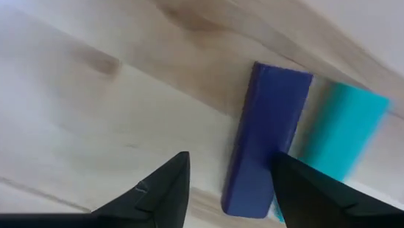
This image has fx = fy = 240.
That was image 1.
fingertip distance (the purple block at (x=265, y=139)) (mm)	17
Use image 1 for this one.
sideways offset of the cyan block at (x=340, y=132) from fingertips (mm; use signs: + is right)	47
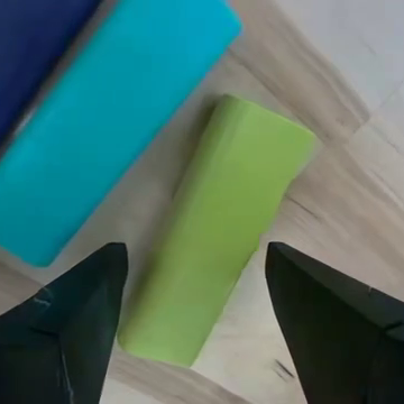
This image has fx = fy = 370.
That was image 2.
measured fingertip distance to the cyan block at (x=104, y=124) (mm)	51
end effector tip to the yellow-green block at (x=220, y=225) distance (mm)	18
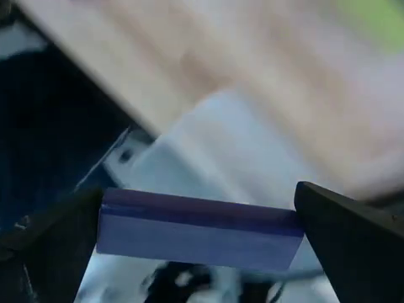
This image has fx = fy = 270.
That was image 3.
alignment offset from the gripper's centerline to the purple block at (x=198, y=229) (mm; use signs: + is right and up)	-4, -5
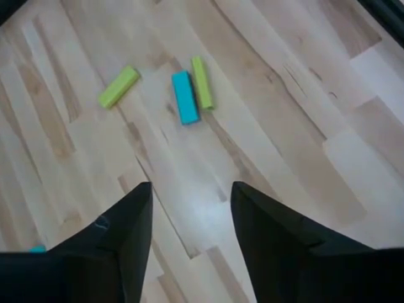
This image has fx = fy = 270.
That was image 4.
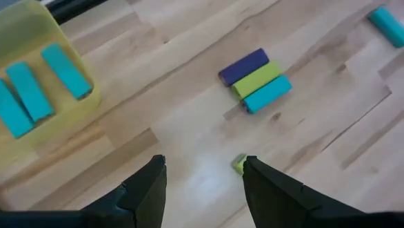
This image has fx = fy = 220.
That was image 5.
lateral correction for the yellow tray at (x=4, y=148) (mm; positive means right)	-237
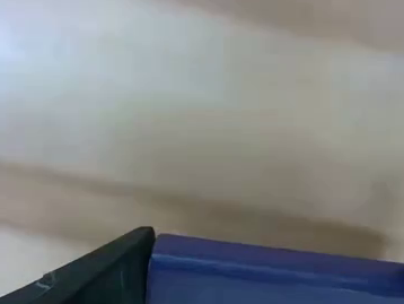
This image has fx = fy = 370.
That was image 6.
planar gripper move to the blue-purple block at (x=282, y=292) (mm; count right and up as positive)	-4, -6
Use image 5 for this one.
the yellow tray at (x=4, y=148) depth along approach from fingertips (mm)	153
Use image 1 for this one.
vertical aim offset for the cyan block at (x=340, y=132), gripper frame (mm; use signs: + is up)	14
